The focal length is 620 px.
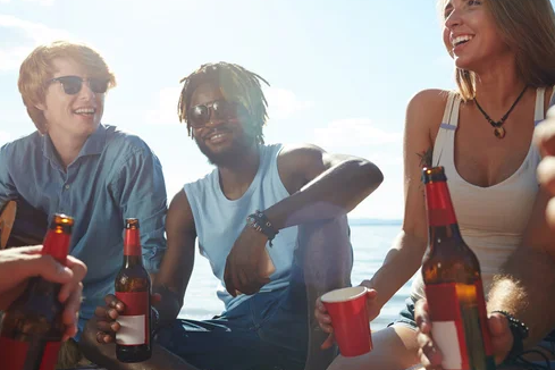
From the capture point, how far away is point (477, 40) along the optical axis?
2.59 m

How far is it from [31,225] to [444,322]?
3.12 metres

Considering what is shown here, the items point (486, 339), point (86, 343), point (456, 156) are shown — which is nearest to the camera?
point (486, 339)

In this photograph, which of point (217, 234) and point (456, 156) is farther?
point (217, 234)

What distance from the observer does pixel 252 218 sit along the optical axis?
9.54ft

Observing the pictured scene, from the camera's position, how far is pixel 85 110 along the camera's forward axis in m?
4.02

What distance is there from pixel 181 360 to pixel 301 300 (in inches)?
26.9

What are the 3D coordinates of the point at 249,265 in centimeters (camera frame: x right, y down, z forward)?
(-13, 36, 283)

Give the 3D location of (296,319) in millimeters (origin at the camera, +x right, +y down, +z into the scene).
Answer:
(101, 705, 3245)

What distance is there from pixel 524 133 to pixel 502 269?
0.68 m

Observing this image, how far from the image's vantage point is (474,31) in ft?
8.52

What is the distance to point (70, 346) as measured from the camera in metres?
3.50

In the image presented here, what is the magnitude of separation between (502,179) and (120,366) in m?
2.05

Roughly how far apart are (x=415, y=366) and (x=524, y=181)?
85 centimetres

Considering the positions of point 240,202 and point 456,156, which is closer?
point 456,156

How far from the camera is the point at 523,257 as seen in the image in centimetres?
206

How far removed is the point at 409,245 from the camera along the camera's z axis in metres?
2.64

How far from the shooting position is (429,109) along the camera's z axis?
2.76m

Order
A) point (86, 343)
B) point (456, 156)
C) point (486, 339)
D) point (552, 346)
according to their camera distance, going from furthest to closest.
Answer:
1. point (86, 343)
2. point (456, 156)
3. point (552, 346)
4. point (486, 339)

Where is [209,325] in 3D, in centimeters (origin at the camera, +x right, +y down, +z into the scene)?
(-38, 79, 348)

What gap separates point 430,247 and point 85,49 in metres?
3.19

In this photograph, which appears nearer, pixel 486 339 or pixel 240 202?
pixel 486 339

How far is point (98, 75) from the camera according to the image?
13.7 feet
